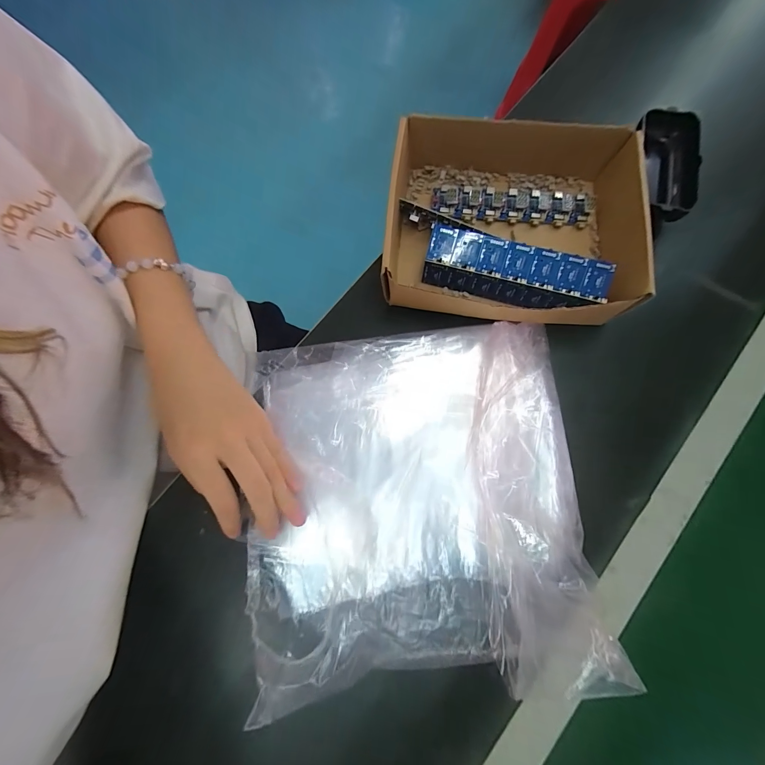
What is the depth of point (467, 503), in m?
0.239
